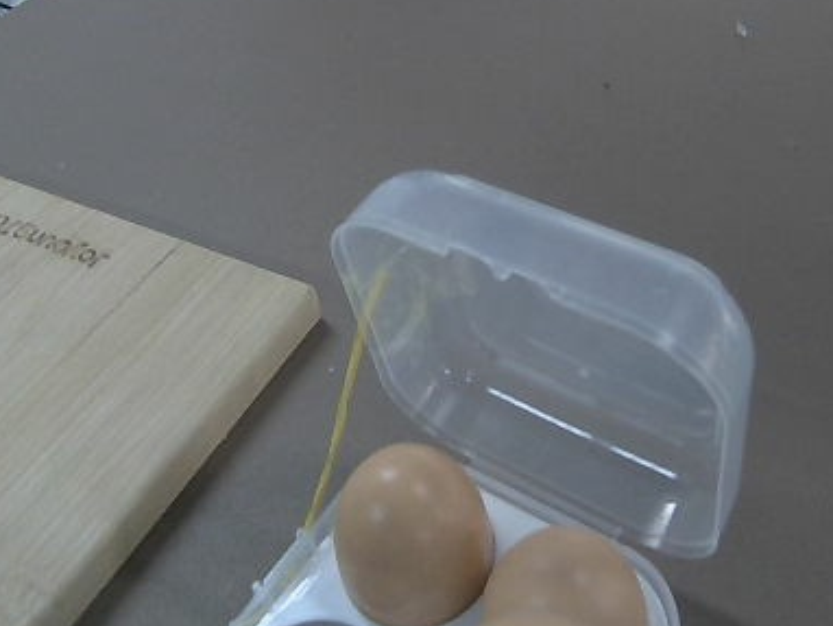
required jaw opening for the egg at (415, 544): 4.1 cm
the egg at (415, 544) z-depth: 25.6 cm
